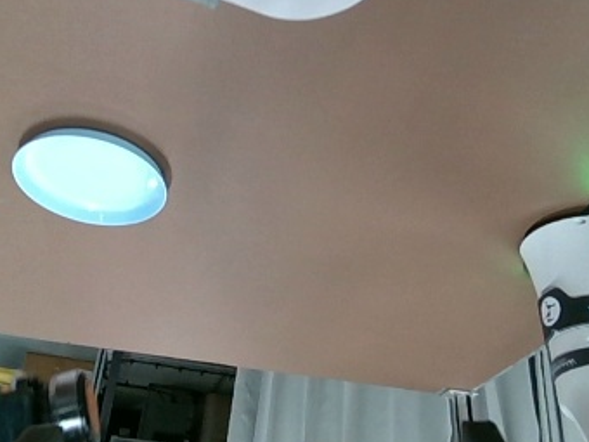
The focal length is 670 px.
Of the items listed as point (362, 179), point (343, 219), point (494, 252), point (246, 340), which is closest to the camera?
point (362, 179)

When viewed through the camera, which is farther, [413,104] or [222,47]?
[413,104]

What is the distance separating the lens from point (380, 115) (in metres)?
0.728

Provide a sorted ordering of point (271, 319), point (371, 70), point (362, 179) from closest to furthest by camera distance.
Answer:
point (371, 70) < point (362, 179) < point (271, 319)

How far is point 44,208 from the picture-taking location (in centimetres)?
91.7

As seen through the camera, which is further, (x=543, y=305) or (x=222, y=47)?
(x=543, y=305)

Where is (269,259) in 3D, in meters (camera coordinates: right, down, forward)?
(-0.037, 0.056, 1.009)

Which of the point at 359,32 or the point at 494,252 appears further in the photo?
the point at 494,252

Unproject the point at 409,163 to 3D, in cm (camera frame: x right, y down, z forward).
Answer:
(13.8, -6.9, 79.9)

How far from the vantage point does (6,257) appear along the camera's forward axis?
1.039m

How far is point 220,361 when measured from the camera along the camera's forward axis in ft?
4.503

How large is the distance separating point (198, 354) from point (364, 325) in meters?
0.356

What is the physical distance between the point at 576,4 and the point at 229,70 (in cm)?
33.5

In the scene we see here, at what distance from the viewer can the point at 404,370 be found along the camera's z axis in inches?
54.17

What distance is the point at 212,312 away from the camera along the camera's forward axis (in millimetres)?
1181

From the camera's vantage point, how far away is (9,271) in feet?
3.537

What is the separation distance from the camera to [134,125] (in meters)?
0.761

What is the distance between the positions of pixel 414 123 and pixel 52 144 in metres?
0.419

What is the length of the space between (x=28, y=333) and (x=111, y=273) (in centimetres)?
33.9

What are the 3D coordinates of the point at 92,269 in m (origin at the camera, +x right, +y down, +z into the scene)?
(-0.316, 0.075, 1.061)

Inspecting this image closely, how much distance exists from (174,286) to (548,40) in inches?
27.69

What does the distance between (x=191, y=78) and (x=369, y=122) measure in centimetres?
19.9

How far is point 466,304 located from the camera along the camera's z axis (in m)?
1.109
